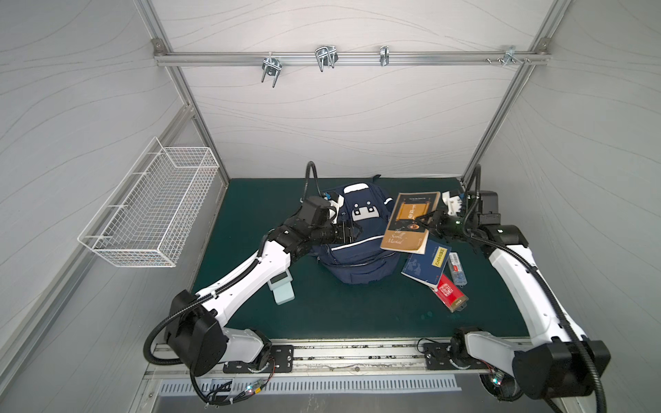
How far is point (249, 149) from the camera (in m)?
1.13
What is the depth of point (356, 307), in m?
0.85
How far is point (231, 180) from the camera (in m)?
1.25
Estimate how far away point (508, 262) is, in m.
0.49
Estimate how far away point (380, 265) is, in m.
0.89
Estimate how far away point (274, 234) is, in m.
0.56
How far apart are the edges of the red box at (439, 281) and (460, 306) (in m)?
0.10
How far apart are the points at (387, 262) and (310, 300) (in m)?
0.30
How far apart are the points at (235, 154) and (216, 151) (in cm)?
8.1
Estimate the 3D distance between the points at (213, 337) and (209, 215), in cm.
84.8
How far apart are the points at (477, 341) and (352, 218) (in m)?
0.58
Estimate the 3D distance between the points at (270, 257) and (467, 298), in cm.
72.0
